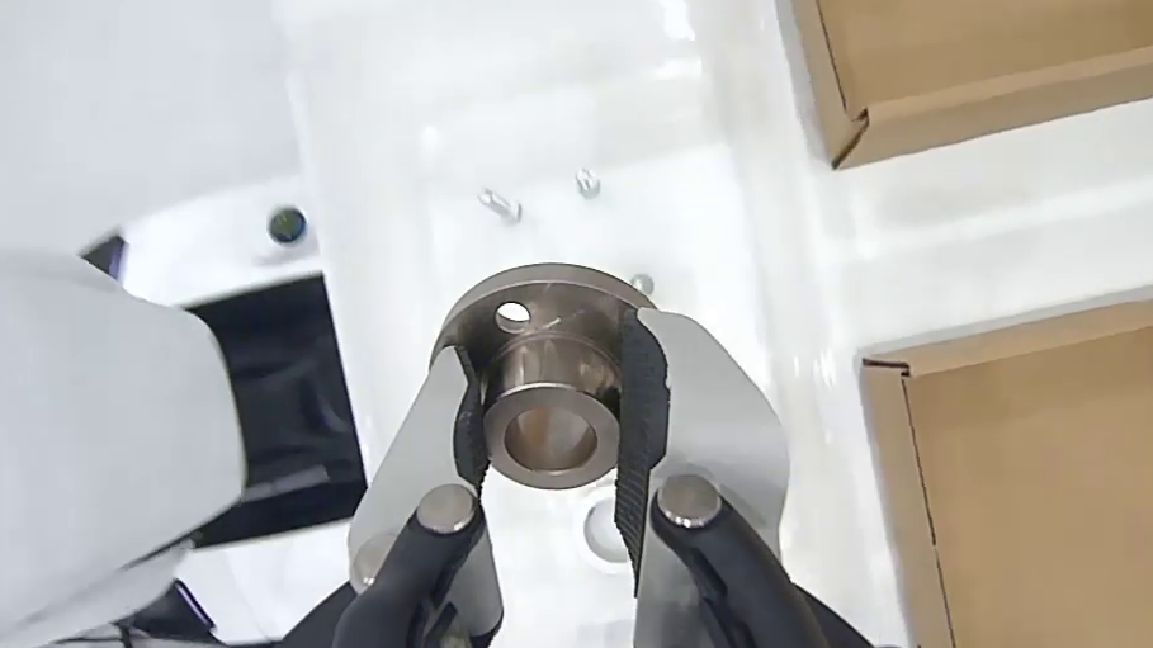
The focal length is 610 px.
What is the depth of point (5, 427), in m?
0.282
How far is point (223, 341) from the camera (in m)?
0.767
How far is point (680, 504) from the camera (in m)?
0.086
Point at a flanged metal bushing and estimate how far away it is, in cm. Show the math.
Location: (538, 331)
Endpoints: (509, 477), (557, 263)
Apparent span = √((557 - 509)² + (477 - 263)²) = 219 px
Real span ≈ 5.0 cm
Distance = focal length × real span / apparent span = 610 × 5.0 / 219 = 13.9 cm
